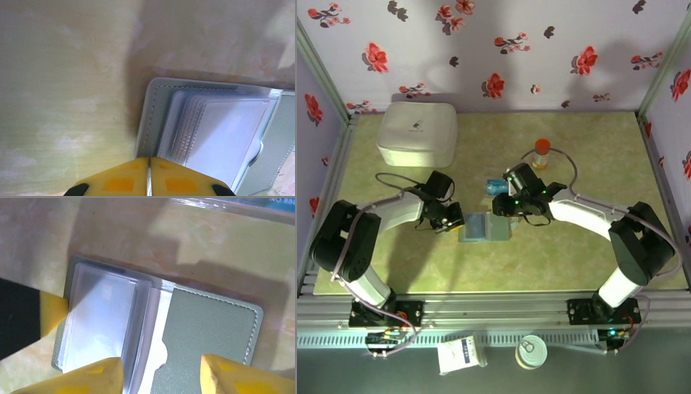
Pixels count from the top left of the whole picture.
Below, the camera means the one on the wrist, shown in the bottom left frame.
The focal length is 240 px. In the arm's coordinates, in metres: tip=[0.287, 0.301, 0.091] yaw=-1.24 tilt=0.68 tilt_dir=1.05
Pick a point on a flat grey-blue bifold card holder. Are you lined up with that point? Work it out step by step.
Flat grey-blue bifold card holder: at (211, 335)
Going straight down, the gripper lands at: (211, 335)
Gap right in the image ≈ -0.001 m
Gap up in the image ≈ 0.000 m
Image right, in the arm's axes = (cos(yaw), sin(yaw)) = (cos(-1.24), sin(-1.24)) = (0.325, -0.946)
Image up, in the arm's axes = (-sin(yaw), cos(yaw)) = (0.946, 0.325)
Move = gap right * image right + gap up * image up = -0.001 * (0.325, -0.946) + 0.000 * (0.946, 0.325) = (0.000, 0.001) m
New position = tip + move = (0.287, 0.301) + (0.000, 0.001) = (0.287, 0.302) m
Distance to move = sqrt(0.000^2 + 0.001^2) = 0.001 m
Lined up (within 0.02 m)? 0.001 < 0.02, so yes
